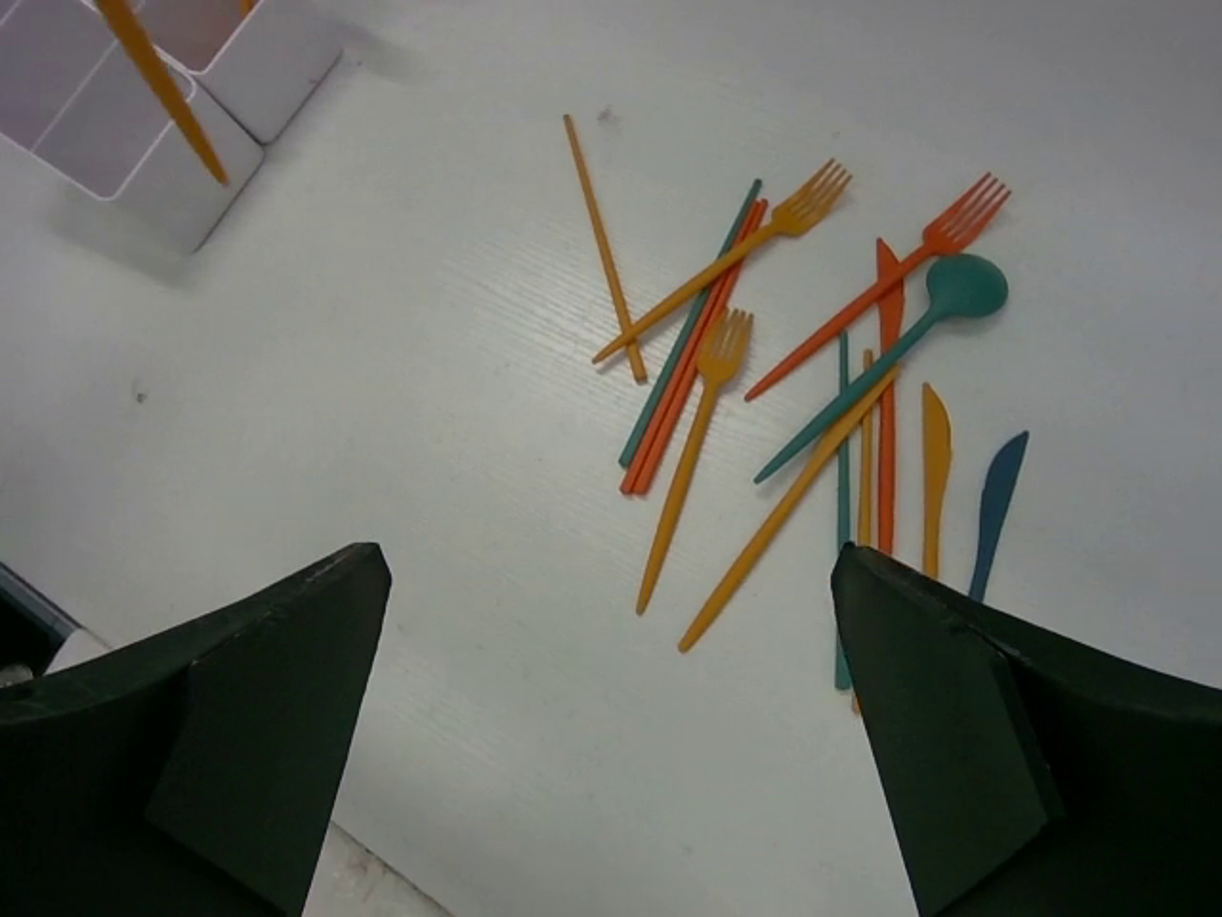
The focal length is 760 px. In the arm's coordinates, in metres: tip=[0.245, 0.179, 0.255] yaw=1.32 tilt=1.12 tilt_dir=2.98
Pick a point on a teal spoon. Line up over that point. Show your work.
Teal spoon: pixel (965, 285)
Spot straight below the gripper: (702, 615)
Offset right in the picture ≈ 0.145 m
Offset up in the picture ≈ 0.167 m
Picture right, in the arm's axes = (cos(yaw), sin(yaw)) = (cos(1.32), sin(1.32)) = (0.248, 0.969)
Picture up, in the arm's axes = (-sin(yaw), cos(yaw)) = (-0.969, 0.248)
Move = offset right × picture right + offset up × picture up = 0.145 × (0.248, 0.969) + 0.167 × (-0.969, 0.248) = (-0.126, 0.182) m
New position = tip + move = (0.245, 0.179) + (-0.126, 0.182) = (0.119, 0.361) m
Length of the move = √((-0.126)² + 0.182²) = 0.221 m
Lined up before moving (within 0.02 m)? 0.221 ≥ 0.02, so no
